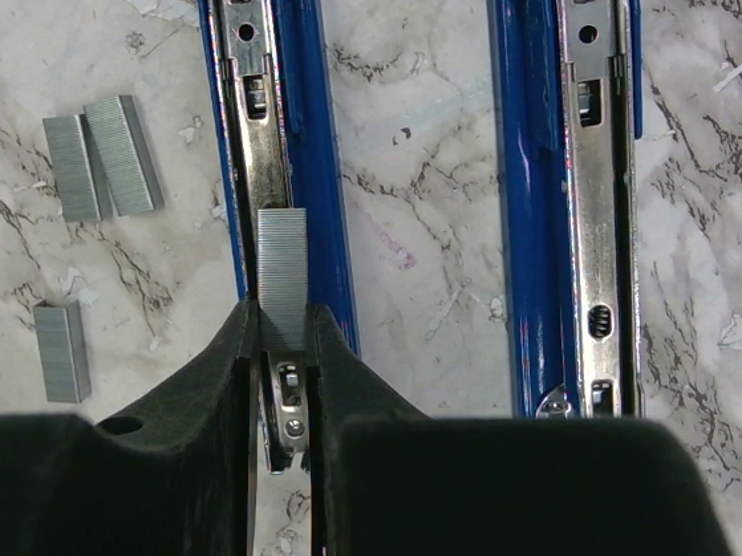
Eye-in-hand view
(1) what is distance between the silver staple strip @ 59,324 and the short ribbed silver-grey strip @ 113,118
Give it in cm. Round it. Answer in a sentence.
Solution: The segment joining the silver staple strip @ 59,324 and the short ribbed silver-grey strip @ 113,118 has a length of 7cm.
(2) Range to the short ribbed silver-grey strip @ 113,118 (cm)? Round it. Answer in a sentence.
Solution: From where the picture was taken, the short ribbed silver-grey strip @ 113,118 is about 17cm away.
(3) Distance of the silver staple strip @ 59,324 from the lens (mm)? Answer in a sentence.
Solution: The z-distance from the camera to the silver staple strip @ 59,324 is 192mm.
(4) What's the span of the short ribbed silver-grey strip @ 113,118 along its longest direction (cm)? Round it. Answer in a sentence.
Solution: The estimated length of the short ribbed silver-grey strip @ 113,118 is 3cm.
